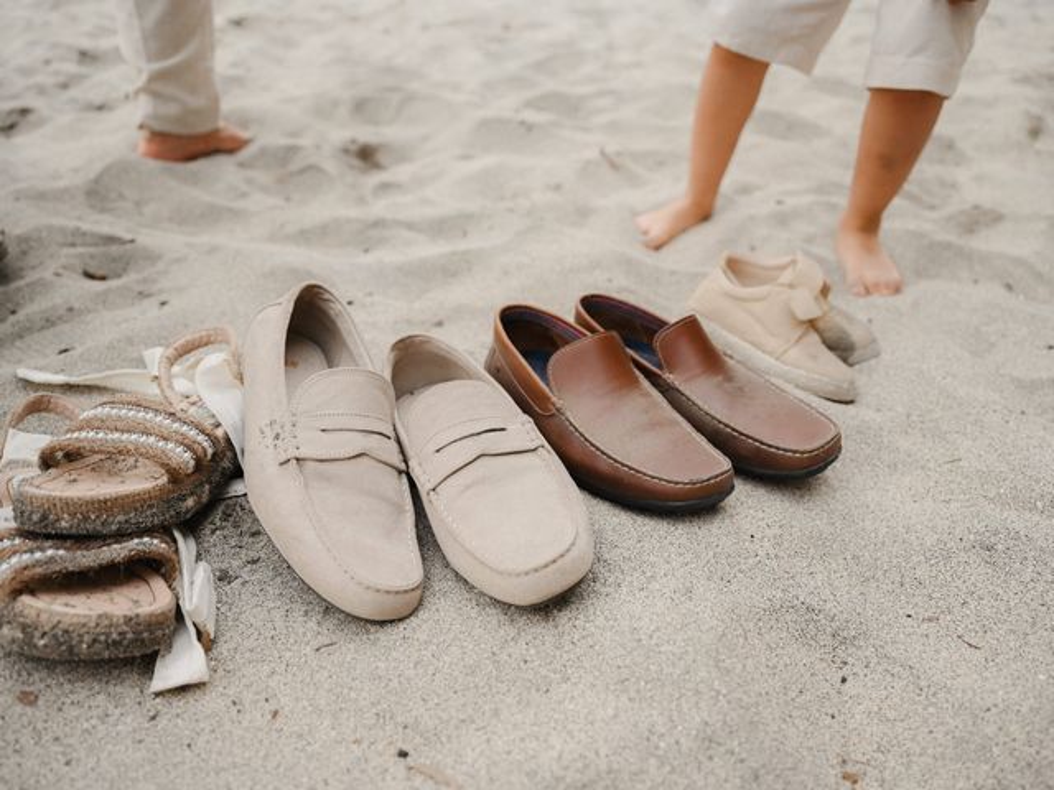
How wide does the hand have to open to take the beige loafer at (x=328, y=458), in inches? Answer in JSON. -> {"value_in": 3.8}
How wide does the hand have to open to take the wedge sandal at (x=127, y=460), in inches? Answer in JSON. -> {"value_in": 3.3}
If you measured from the camera, would the wedge sandal at (x=127, y=460) or the brown leather loafer at (x=720, y=392) be closer? Answer in JSON. -> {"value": "wedge sandal"}
